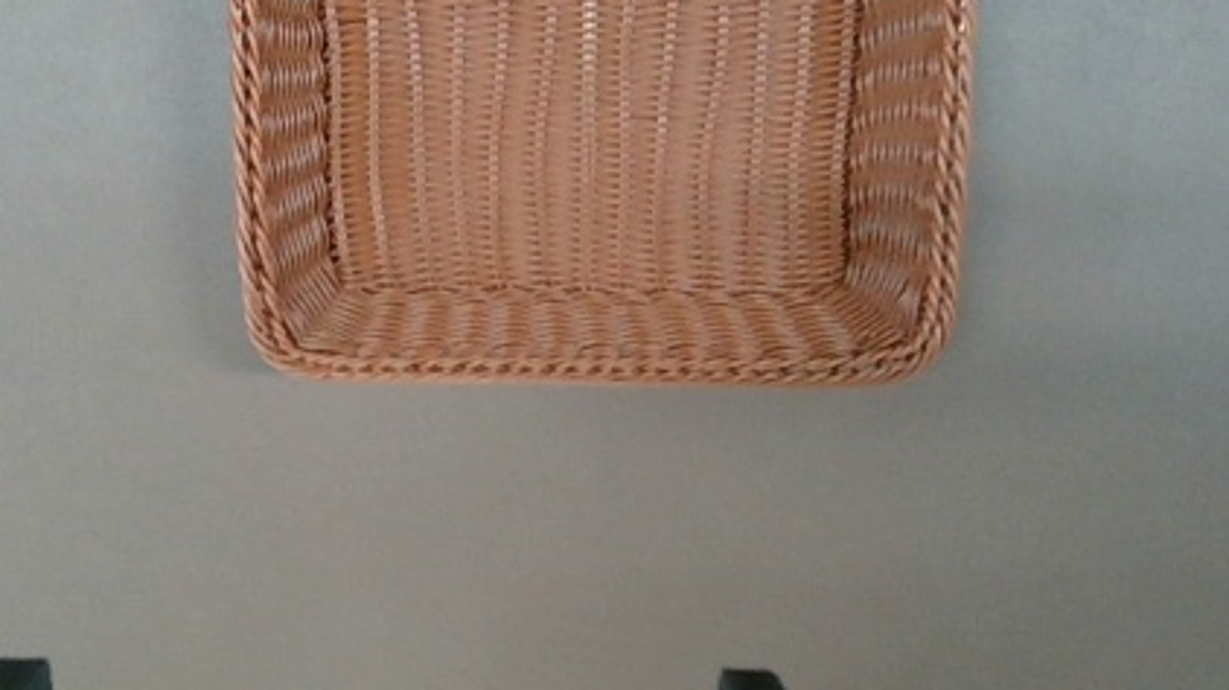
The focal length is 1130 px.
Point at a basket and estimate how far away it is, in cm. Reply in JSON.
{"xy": [586, 117], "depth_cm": 59.1}
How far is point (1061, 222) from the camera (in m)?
0.595
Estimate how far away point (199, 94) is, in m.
0.598
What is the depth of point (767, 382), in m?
0.555
